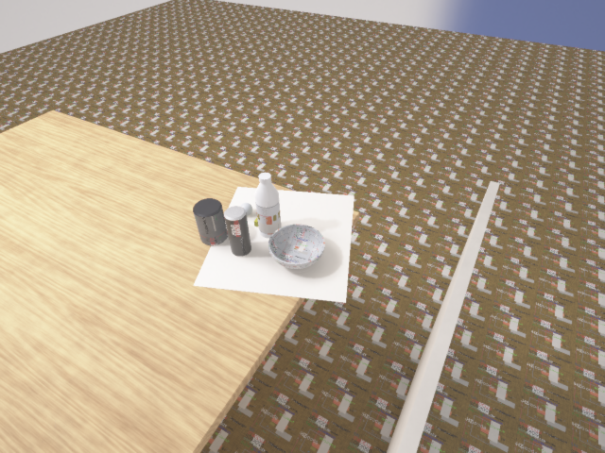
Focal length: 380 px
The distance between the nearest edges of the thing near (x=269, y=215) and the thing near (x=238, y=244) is 5 centimetres.
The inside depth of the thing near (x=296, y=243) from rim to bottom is 5 centimetres.
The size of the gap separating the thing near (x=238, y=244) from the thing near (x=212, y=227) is 3 centimetres.
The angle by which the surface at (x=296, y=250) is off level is 1°.
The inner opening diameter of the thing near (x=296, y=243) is 13 centimetres.
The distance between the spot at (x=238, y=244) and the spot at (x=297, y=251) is 15 centimetres.
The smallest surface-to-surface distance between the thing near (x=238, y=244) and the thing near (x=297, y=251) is 5 centimetres.
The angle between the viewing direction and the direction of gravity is 47°.
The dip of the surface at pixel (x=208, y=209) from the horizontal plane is 1°.
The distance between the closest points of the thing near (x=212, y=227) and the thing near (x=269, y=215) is 9 centimetres.
